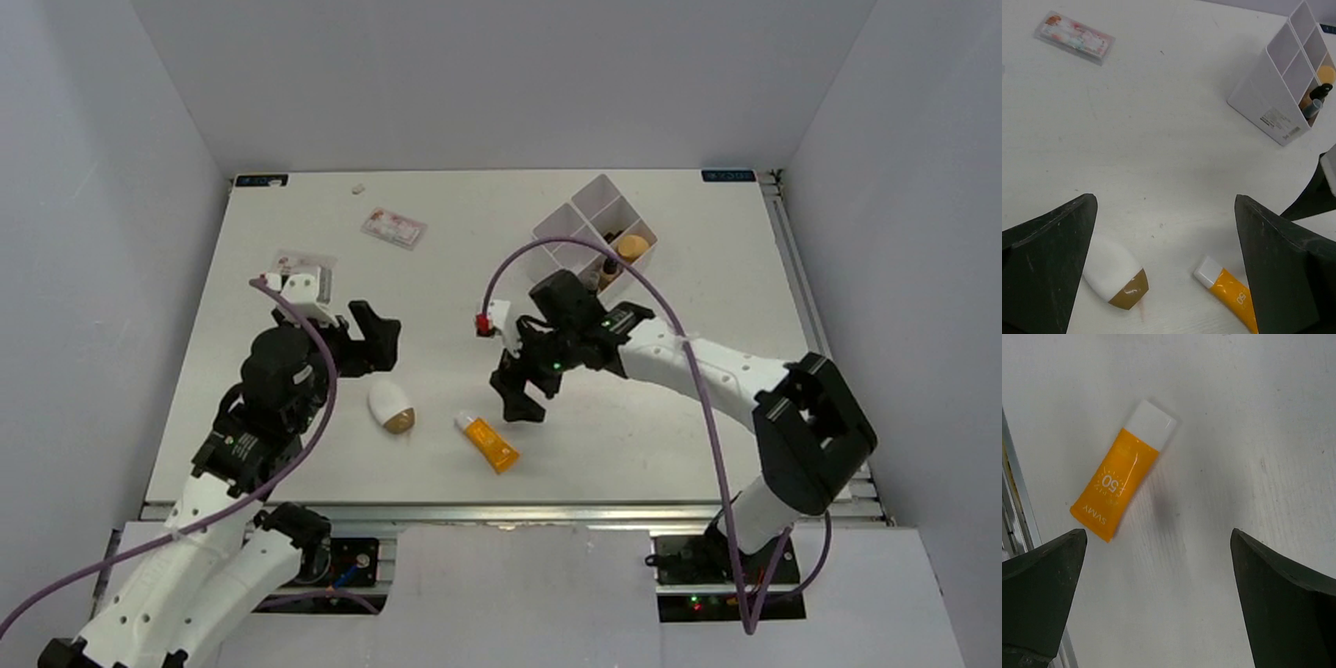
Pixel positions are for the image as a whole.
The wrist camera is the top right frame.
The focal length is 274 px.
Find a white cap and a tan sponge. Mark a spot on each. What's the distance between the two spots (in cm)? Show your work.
White cap: at (1208, 272), depth ≈ 36.3 cm
Tan sponge: at (1325, 71), depth ≈ 50.4 cm
Gap across the image ≈ 39.7 cm
Depth gap = 50.4 - 36.3 = 14.1 cm
Total distance = √(gap across the image² + depth gap²) = √(39.7² + 14.1²) = 42.1 cm
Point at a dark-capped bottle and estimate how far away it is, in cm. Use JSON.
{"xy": [1315, 97], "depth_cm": 47.5}
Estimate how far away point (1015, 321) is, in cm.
7.8
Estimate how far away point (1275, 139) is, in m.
0.51
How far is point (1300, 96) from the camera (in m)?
0.45
